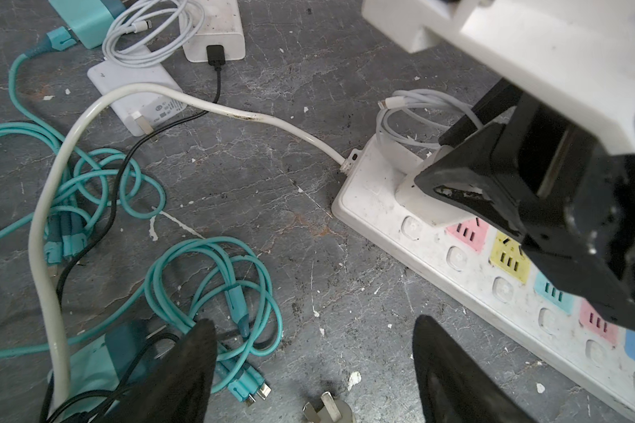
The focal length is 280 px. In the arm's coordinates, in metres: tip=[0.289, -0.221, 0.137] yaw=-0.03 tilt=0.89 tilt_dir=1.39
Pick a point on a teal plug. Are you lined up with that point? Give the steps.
Teal plug: pixel (88, 12)
Where the gripper would land if it went straight down: (285, 321)
Error right in the picture ≈ -0.181 m
Error up in the picture ≈ 0.227 m
Picture right, in the arm's axes = (cos(yaw), sin(yaw)) = (cos(-0.03), sin(-0.03)) = (1.000, -0.030)
Picture up, in the arm's axes = (-sin(yaw), cos(yaw)) = (0.030, 1.000)
Move = error right × picture right + error up × picture up = -0.181 × (1.000, -0.030) + 0.227 × (0.030, 1.000) = (-0.174, 0.232) m
Goal = tip + move = (0.289, -0.221) + (-0.174, 0.232) = (0.115, 0.011) m
Distance to move = √((-0.174)² + 0.232²) = 0.290 m
Lined up (within 0.02 m)? 0.290 ≥ 0.02, so no
